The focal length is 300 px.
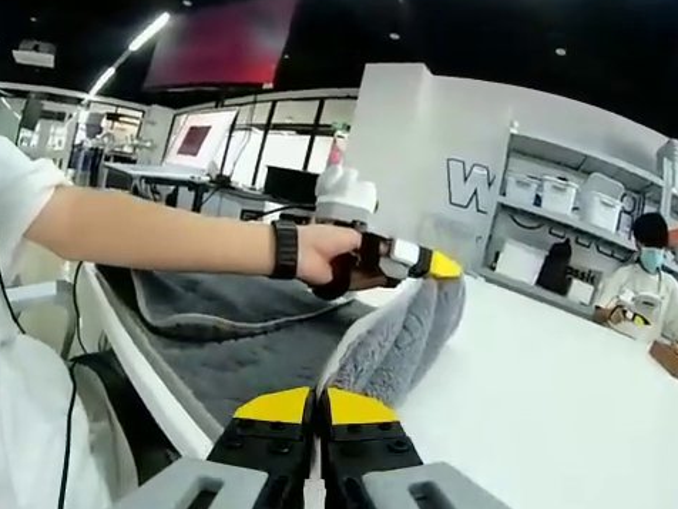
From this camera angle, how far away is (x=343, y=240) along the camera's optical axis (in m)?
0.324

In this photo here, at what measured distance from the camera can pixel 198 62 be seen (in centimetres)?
76.5

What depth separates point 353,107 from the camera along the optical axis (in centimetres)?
386.0

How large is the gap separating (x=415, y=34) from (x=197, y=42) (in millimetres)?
2392

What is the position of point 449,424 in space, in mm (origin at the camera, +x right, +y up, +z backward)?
(93, -137, -206)

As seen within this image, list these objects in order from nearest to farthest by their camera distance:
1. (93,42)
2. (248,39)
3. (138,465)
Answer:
(138,465) < (248,39) < (93,42)

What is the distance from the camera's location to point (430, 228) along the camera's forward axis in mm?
2260

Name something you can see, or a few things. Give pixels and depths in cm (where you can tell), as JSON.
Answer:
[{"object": "white table", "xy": [549, 381], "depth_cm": 31.0}, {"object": "grey towel", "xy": [399, 331]}]

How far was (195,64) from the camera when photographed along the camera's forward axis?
76.8 cm

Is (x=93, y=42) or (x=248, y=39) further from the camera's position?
(x=93, y=42)

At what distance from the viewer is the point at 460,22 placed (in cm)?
186.4

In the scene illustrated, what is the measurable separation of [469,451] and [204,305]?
0.904 ft

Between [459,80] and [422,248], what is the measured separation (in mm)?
3186

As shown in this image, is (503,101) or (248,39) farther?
(503,101)

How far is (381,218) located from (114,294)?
2.873m

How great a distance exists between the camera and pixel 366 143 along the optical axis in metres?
3.021

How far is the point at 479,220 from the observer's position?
267.1cm

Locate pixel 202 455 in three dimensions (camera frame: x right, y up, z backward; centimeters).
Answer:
(-7.4, -11.5, -12.9)
